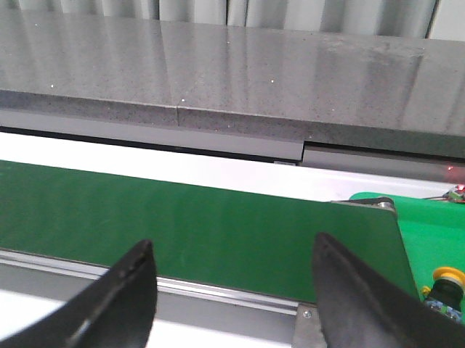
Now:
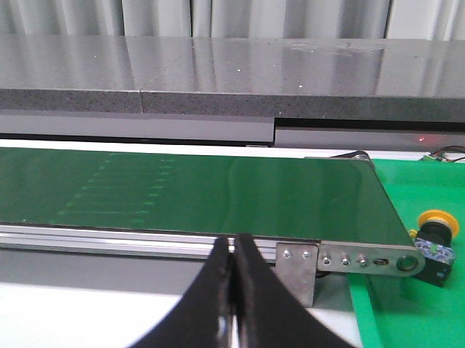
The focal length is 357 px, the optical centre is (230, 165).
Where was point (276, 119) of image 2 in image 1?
[306, 142]
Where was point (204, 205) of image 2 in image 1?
[234, 253]
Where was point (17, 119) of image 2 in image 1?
[61, 121]
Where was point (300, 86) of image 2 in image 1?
[332, 110]
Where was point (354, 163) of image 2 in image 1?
[378, 213]
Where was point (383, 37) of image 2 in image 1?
[426, 34]
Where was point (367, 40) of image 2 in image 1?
[407, 40]
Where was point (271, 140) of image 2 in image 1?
[299, 158]
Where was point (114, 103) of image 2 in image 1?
[151, 115]
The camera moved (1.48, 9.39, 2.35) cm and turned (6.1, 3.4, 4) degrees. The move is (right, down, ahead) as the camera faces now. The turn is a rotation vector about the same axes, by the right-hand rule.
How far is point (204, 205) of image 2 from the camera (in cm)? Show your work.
Match in image 1: (234, 253)
Lens distortion: small
Without the rotation = (234, 253) rotated by (-6.1, -3.4, -4) degrees = (220, 295)
Parallax in y = 295 − 205 = 90 px
Pixels from centre = 295 − 165 = 130 px
Depth = (focal length × move down − pixels from centre × move ahead) ÷ parallax = (357 × 9.39 − 130 × 2.35) ÷ 90 = (3352.23 − 305.5) ÷ 90 = 3046.73 ÷ 90 = 33.9 cm
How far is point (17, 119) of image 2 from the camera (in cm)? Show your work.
Match in image 1: (61, 121)
Lens distortion: small
Without the rotation = (61, 121) rotated by (-6.1, -3.4, -4) degrees = (34, 171)
Parallax in y = 171 − 119 = 52 px
Pixels from centre = 171 − 165 = 6 px
Depth = (focal length × move down − pixels from centre × move ahead) ÷ parallax = (357 × 9.39 − 6 × 2.35) ÷ 52 = (3352.23 − 14.1) ÷ 52 = 3338.13 ÷ 52 = 64.2 cm
